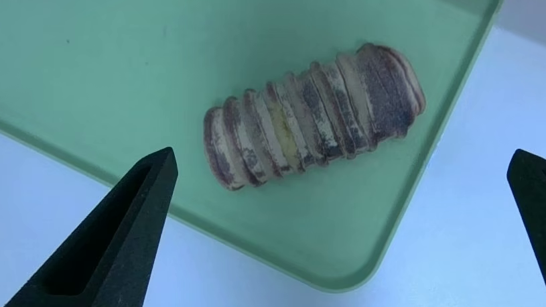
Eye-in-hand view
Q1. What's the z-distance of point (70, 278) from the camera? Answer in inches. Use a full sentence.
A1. The distance from the camera to point (70, 278) is 3.1 in.

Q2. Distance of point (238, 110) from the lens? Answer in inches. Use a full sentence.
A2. Relative to the camera, point (238, 110) sits at a depth of 11.5 in.

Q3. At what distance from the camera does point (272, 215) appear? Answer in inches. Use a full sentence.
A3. The range from the camera to point (272, 215) is 12.6 in.

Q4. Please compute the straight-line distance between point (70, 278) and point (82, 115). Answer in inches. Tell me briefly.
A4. Straight-line distance, point (70, 278) to point (82, 115): 11.8 in.

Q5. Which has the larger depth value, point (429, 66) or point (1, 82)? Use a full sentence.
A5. Comparing point (429, 66) with point (1, 82), the object at greater depth is point (1, 82).

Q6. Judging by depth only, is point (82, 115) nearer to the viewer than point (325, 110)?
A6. no

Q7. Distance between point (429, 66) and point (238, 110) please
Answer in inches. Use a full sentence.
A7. The vector from point (429, 66) to point (238, 110) has a length of 5.6 in.

